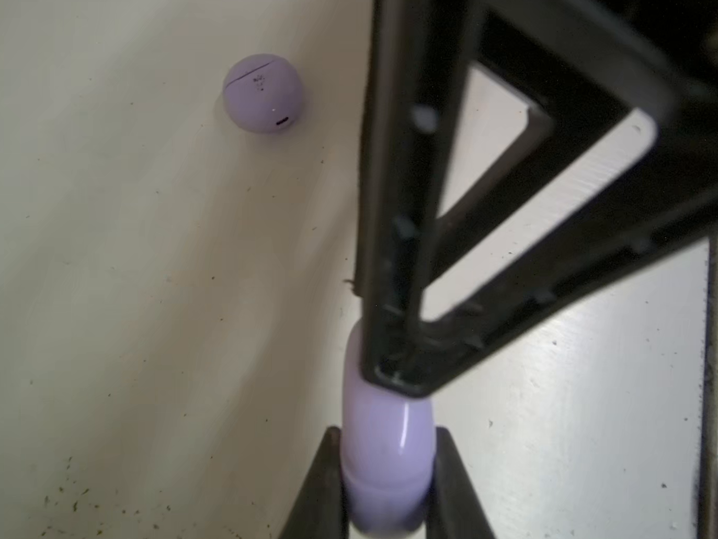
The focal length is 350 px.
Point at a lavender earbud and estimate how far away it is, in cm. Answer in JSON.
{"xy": [261, 93], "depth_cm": 21.3}
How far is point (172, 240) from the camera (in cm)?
20.2
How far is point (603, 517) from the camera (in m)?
0.16
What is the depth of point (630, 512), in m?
0.16
